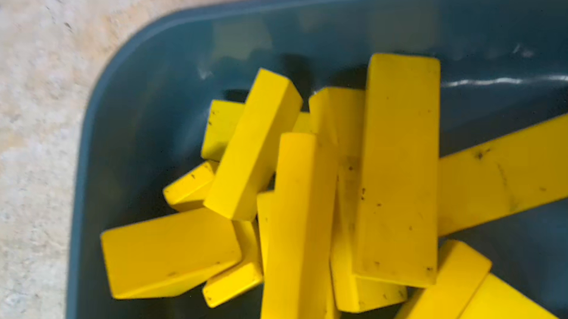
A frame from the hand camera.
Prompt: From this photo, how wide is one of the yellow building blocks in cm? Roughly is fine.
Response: Width-wise, one of the yellow building blocks comes in at 3 centimetres.

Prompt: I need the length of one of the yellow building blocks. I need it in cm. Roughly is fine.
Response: End to end, the yellow building blocks spans about 9 centimetres.

